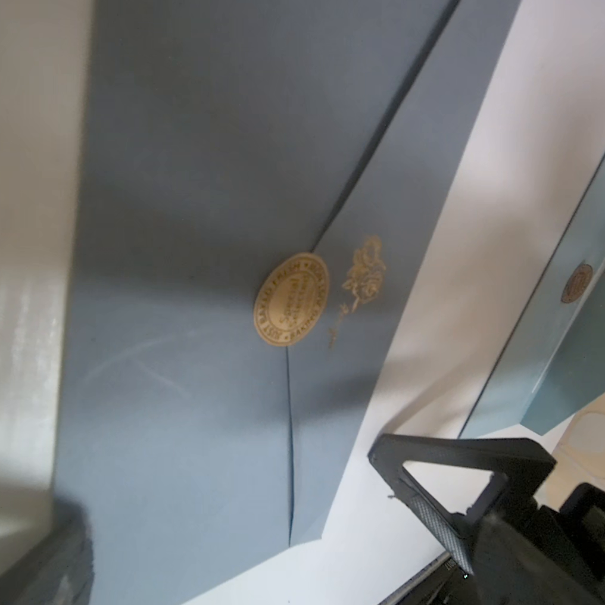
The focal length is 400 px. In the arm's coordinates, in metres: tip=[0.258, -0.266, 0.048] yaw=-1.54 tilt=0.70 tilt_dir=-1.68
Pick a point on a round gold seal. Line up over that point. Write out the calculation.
Round gold seal: pixel (296, 287)
Spot straight below the gripper: (209, 448)
Gap right in the image ≈ 0.031 m
Gap up in the image ≈ 0.041 m
Image right, in the arm's axes = (cos(yaw), sin(yaw)) = (cos(-1.54), sin(-1.54)) = (0.031, -1.000)
Image up, in the arm's axes = (-sin(yaw), cos(yaw)) = (1.000, 0.031)
Move = gap right * image right + gap up * image up = 0.031 * (0.031, -1.000) + 0.041 * (1.000, 0.031) = (0.042, -0.030) m
New position = tip + move = (0.258, -0.266) + (0.042, -0.030) = (0.300, -0.296) m
Length of the move = sqrt(0.042^2 + (-0.030)^2) = 0.052 m
Lined up already (within 0.02 m)? 0.052 >= 0.02, so no
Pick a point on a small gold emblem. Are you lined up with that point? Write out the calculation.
Small gold emblem: pixel (367, 270)
Spot straight below the gripper: (209, 448)
Gap right in the image ≈ 0.059 m
Gap up in the image ≈ 0.038 m
Image right, in the arm's axes = (cos(yaw), sin(yaw)) = (cos(-1.54), sin(-1.54)) = (0.031, -1.000)
Image up, in the arm's axes = (-sin(yaw), cos(yaw)) = (1.000, 0.031)
Move = gap right * image right + gap up * image up = 0.059 * (0.031, -1.000) + 0.038 * (1.000, 0.031) = (0.040, -0.058) m
New position = tip + move = (0.258, -0.266) + (0.040, -0.058) = (0.298, -0.324) m
Length of the move = sqrt(0.040^2 + (-0.058)^2) = 0.070 m
Lined up (within 0.02 m)? 0.070 >= 0.02, so no
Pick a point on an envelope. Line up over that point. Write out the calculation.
Envelope: pixel (288, 86)
Spot straight below the gripper: (209, 448)
Gap right in the image ≈ 0.028 m
Gap up in the image ≈ 0.087 m
Image right, in the arm's axes = (cos(yaw), sin(yaw)) = (cos(-1.54), sin(-1.54)) = (0.031, -1.000)
Image up, in the arm's axes = (-sin(yaw), cos(yaw)) = (1.000, 0.031)
Move = gap right * image right + gap up * image up = 0.028 * (0.031, -1.000) + 0.087 * (1.000, 0.031) = (0.088, -0.025) m
New position = tip + move = (0.258, -0.266) + (0.088, -0.025) = (0.346, -0.291) m
Length of the move = sqrt(0.088^2 + (-0.025)^2) = 0.091 m
Lined up already (within 0.02 m)? 0.091 >= 0.02, so no
